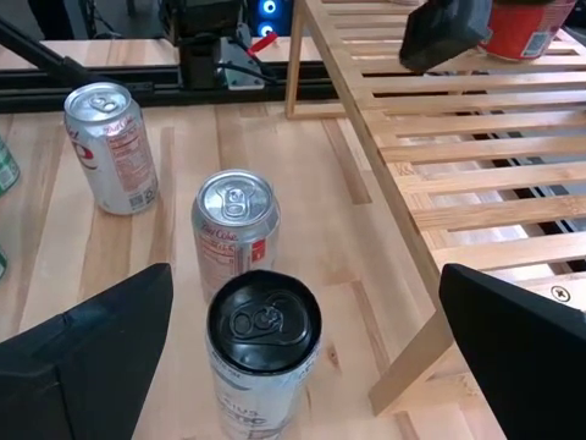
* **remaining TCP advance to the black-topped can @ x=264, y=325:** 0.061 m.
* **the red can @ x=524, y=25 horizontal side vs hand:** Right.
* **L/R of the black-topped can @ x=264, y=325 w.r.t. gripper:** Left.
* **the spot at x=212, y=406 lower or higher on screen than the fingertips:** Lower.
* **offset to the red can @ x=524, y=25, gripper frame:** 0.187 m to the right, 0.089 m up, 0.260 m forward.
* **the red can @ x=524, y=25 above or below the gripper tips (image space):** Above.
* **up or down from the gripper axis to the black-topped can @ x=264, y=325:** Down.
